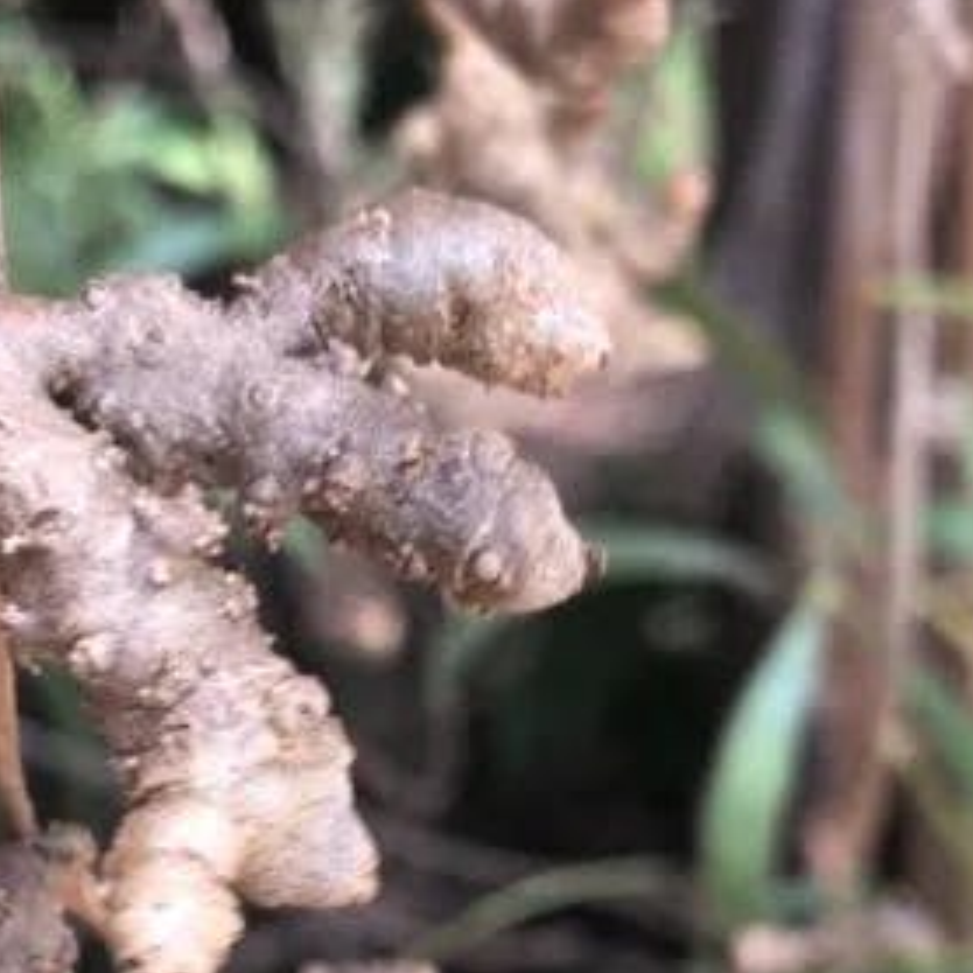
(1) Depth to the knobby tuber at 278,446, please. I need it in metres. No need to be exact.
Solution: 0.28 m
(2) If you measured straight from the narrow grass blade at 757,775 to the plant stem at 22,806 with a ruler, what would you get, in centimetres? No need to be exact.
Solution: 27 cm
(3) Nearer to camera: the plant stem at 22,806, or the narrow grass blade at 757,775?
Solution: the plant stem
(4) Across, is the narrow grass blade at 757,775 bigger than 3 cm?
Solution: nope
